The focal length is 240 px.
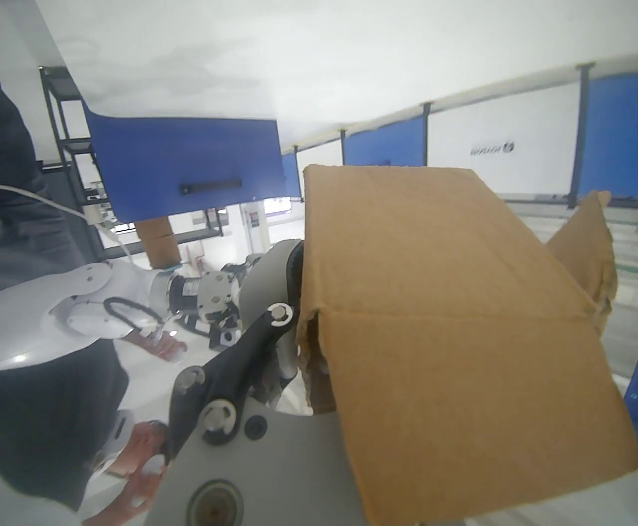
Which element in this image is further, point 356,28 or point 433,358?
point 356,28

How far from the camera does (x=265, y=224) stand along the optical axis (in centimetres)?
653.7

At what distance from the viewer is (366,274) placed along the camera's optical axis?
77mm

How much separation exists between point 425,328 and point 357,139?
425.8 cm

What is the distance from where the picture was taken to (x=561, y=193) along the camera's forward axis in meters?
2.025

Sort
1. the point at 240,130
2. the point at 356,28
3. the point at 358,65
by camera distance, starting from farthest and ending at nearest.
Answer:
the point at 240,130 > the point at 358,65 > the point at 356,28

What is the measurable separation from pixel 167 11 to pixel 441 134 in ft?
11.060

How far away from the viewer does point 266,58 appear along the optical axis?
0.266 m

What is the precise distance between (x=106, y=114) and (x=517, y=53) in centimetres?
61.5

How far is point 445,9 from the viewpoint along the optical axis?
19.6 cm

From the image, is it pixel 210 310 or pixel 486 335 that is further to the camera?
pixel 210 310

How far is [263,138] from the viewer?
1.891ft

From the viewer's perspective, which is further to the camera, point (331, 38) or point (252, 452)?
point (331, 38)

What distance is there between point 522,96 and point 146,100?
10.538 ft

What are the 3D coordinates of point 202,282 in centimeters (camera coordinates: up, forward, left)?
(-2.9, 35.3, 16.1)

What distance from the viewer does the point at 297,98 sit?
42.2 cm

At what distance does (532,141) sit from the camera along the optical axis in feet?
6.960

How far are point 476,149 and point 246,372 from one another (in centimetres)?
330.5

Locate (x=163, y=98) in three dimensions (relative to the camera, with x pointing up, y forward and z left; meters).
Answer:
(0.246, 0.342, 0.221)

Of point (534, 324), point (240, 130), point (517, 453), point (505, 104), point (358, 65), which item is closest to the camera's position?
point (517, 453)

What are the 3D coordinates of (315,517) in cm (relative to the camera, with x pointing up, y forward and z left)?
(-5.2, 4.5, -0.1)

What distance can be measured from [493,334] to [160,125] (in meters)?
0.565

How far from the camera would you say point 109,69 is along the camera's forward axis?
9.22 inches
